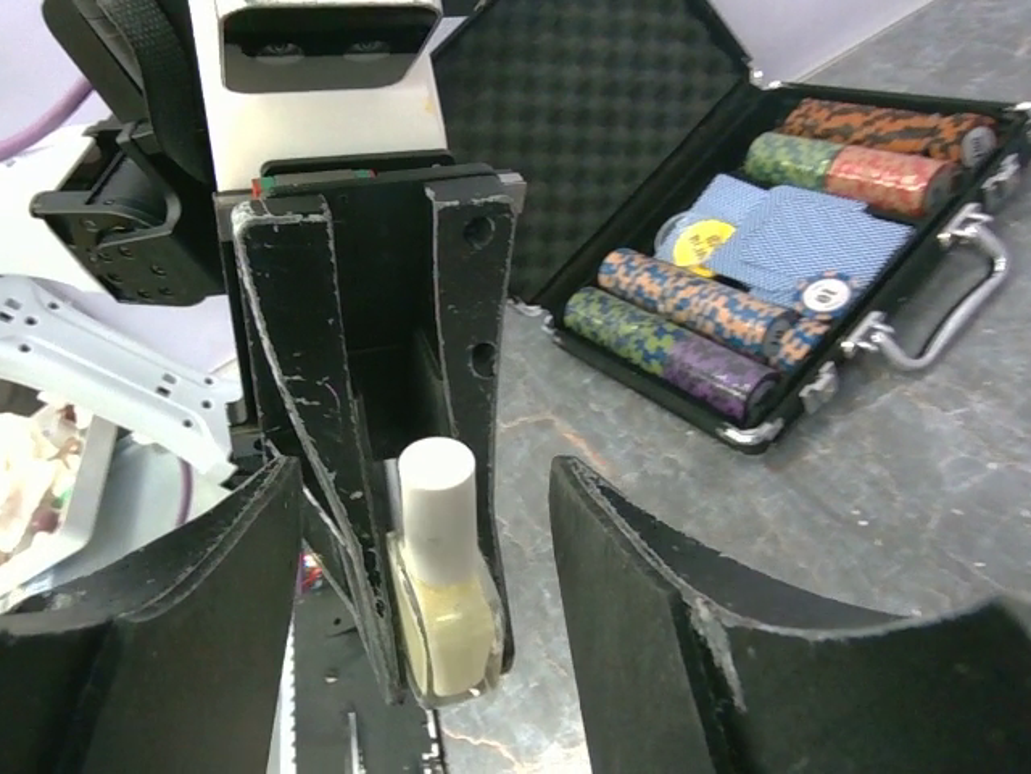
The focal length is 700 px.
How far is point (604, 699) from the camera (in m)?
0.101
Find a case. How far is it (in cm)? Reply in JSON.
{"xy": [611, 97], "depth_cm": 58.4}
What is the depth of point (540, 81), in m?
0.568
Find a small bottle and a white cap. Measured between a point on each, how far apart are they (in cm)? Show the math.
Small bottle: pixel (445, 584), depth: about 15.4 cm
White cap: pixel (435, 466), depth: about 14.0 cm
Gap across the image: about 2.8 cm
Depth gap = 15.4 - 14.0 = 1.4 cm
Straight-line distance = sqrt(gap across the image^2 + depth gap^2) = sqrt(2.8^2 + 1.4^2) = 3.1 cm
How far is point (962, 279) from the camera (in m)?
0.442
